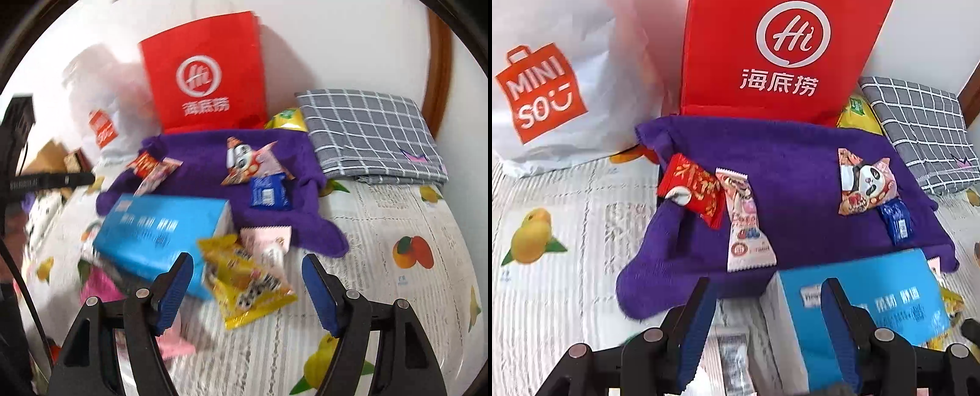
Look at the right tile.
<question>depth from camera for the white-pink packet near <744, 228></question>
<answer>228 mm</answer>
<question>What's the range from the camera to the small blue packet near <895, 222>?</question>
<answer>274 mm</answer>
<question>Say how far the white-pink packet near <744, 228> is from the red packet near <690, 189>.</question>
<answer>59 mm</answer>
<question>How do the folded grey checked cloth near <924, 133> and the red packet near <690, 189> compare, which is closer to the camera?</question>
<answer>the red packet</answer>
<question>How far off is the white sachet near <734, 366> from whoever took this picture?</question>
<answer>166 mm</answer>
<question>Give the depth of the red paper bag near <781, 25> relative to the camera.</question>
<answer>236 mm</answer>
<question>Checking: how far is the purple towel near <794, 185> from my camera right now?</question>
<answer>311 mm</answer>
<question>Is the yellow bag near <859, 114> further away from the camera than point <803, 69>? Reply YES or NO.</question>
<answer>YES</answer>
